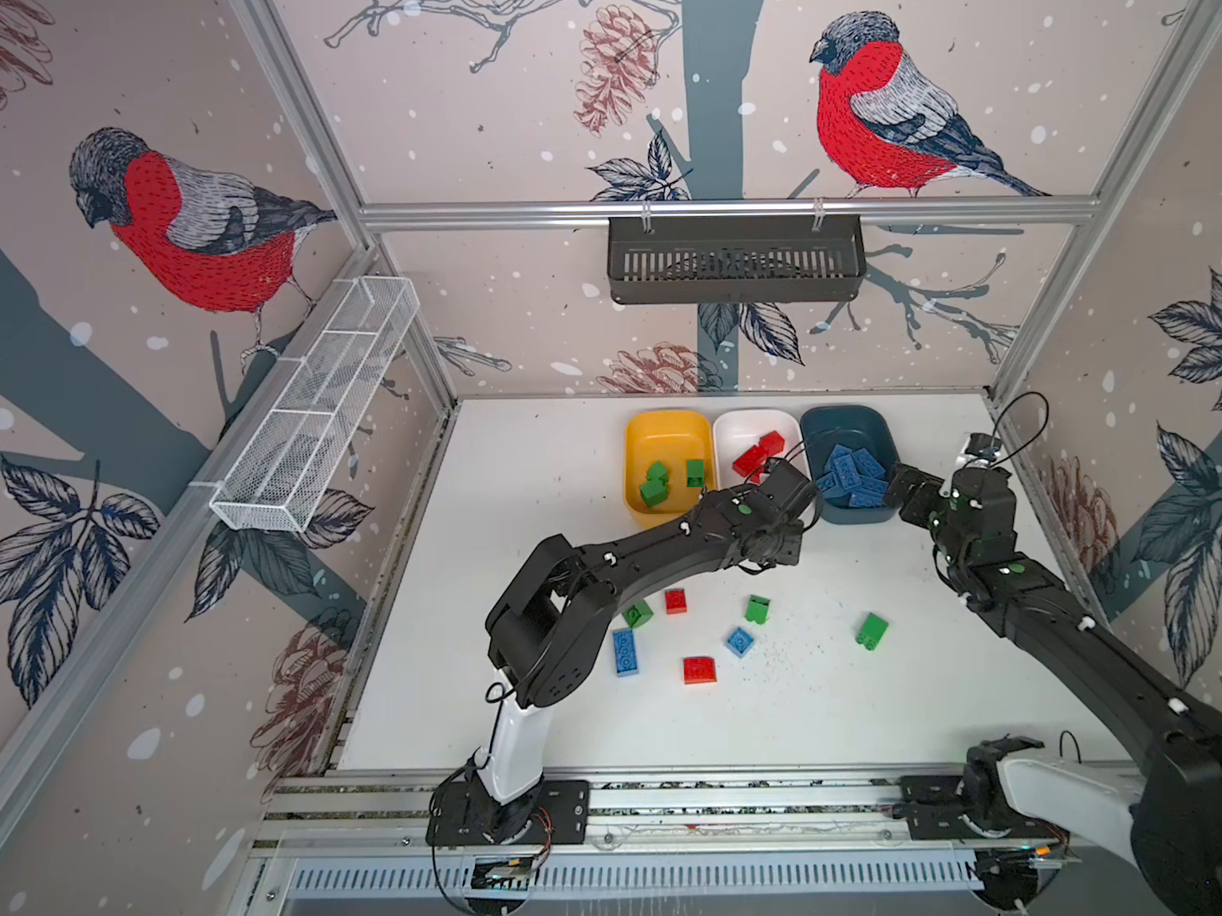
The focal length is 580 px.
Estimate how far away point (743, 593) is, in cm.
94.3
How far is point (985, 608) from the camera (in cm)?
60.9
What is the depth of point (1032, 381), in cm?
118.6
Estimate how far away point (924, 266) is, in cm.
106.0
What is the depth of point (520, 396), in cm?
126.6
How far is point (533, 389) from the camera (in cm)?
127.3
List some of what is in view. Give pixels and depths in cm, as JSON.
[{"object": "red lego", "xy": [698, 669], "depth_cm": 84.9}, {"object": "black hanging wire basket", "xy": [812, 266], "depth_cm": 107.8}]
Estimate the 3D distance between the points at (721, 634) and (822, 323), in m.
0.634
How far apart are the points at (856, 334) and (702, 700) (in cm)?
75.1
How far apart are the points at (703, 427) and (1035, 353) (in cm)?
68.1
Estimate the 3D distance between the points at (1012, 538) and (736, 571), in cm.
44.7
